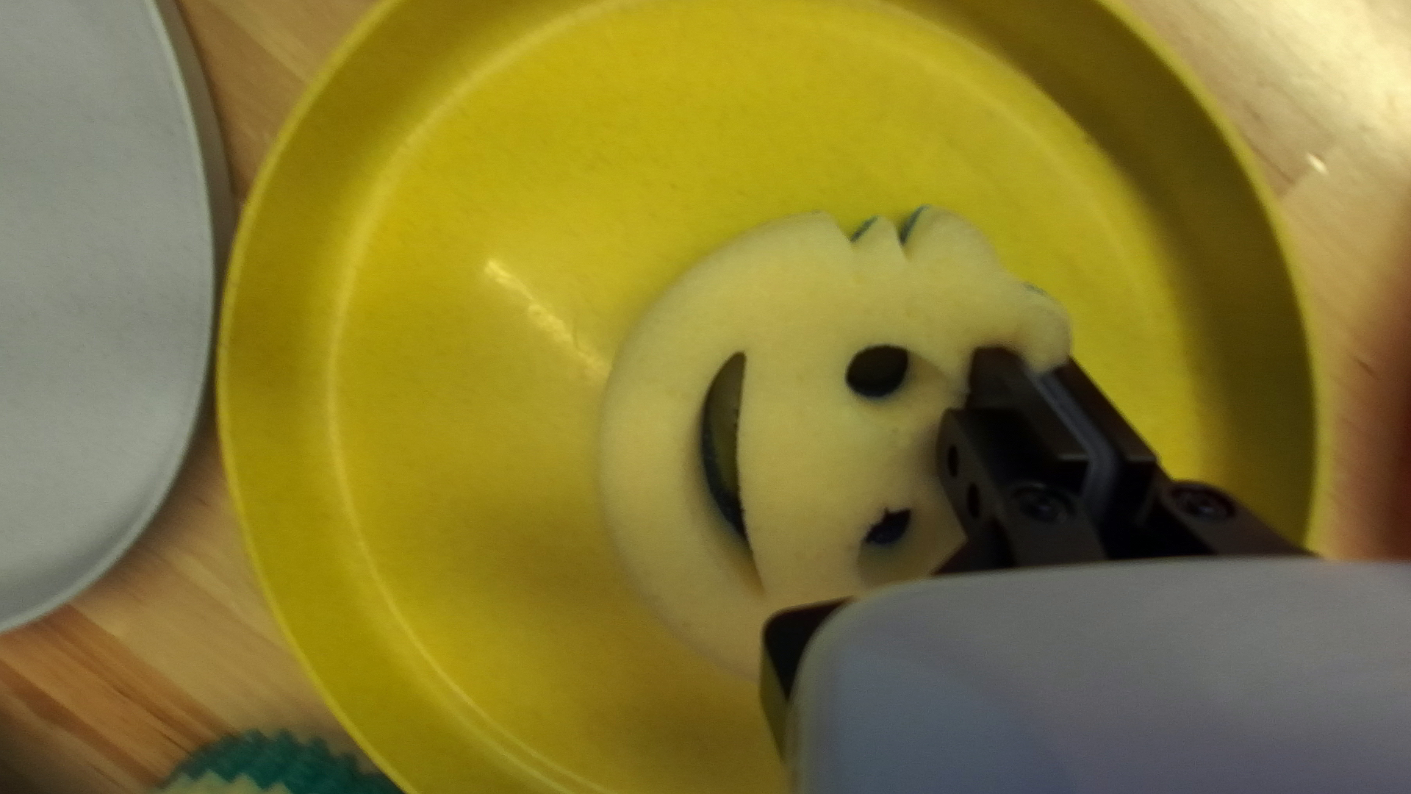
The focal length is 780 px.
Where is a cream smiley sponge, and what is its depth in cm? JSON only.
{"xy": [791, 367], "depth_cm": 16.4}
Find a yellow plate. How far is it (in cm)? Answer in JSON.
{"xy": [536, 144], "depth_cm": 18.7}
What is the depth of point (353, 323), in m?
0.20
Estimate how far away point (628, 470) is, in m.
0.18
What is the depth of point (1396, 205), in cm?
17.2
